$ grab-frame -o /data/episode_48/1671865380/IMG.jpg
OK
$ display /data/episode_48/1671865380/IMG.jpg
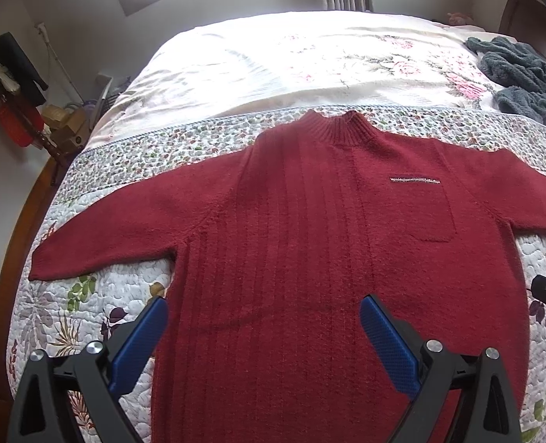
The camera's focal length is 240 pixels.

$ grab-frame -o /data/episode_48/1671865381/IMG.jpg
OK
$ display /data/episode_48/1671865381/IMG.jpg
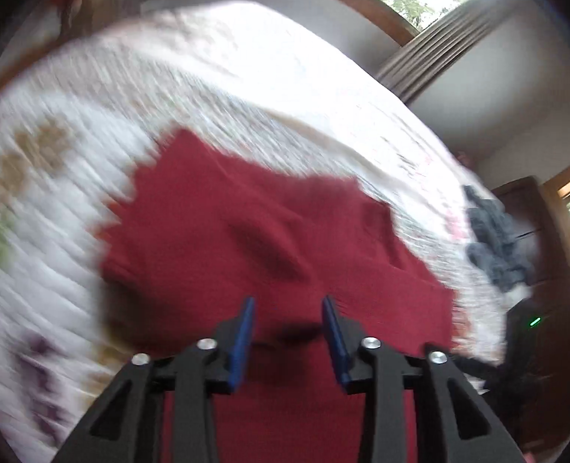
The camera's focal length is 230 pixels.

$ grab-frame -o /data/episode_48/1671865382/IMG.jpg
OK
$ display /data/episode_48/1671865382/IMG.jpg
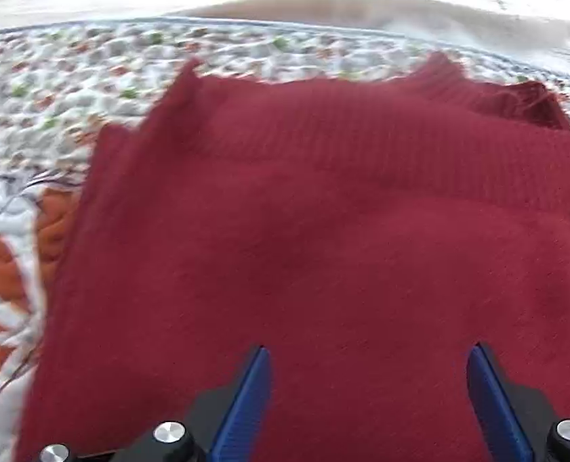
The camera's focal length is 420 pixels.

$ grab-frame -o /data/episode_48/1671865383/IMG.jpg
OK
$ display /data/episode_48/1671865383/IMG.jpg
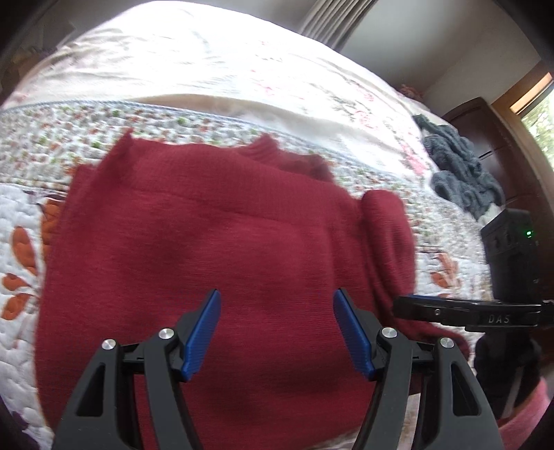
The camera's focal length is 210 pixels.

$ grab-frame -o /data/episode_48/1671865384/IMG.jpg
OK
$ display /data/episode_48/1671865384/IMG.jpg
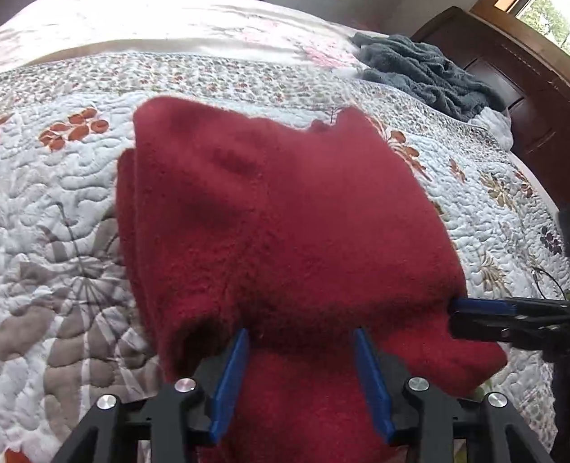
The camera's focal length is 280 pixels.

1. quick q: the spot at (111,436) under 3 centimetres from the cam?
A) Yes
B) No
B)
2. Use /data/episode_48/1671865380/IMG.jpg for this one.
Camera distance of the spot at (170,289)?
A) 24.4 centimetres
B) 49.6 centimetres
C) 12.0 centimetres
A)
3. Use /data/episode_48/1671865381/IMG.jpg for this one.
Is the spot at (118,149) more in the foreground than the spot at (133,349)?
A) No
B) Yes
A)
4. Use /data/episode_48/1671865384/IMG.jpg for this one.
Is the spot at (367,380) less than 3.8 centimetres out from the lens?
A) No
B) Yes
A)
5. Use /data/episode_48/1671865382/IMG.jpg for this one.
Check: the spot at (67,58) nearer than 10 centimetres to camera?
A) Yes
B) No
B)
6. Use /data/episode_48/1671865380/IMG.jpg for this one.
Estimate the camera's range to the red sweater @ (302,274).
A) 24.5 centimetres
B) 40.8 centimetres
A)
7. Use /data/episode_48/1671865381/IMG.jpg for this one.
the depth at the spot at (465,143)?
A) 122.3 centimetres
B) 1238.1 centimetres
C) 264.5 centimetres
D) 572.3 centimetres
A)
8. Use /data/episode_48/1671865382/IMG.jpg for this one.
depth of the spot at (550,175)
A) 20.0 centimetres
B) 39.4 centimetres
A)
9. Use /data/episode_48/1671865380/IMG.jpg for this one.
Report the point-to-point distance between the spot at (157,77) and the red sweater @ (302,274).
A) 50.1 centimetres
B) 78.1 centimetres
B)
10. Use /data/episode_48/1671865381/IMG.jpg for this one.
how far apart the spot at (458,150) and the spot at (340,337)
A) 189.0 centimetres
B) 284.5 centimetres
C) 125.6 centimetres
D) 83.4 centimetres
A)
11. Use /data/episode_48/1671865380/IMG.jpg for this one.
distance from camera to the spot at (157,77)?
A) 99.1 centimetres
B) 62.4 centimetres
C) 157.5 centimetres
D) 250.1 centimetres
B)
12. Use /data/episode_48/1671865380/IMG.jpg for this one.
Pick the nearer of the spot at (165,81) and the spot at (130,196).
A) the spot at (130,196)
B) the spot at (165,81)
A)
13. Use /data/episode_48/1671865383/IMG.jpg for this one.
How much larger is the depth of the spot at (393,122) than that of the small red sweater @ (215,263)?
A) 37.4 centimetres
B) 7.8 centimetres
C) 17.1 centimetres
A)
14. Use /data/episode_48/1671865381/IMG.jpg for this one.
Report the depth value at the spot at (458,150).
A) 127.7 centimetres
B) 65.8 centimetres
A)
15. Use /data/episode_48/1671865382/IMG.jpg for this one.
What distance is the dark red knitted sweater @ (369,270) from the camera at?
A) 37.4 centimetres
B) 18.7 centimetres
B)
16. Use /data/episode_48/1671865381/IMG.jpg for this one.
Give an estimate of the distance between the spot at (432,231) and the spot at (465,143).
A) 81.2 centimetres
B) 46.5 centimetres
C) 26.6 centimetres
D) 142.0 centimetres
D)
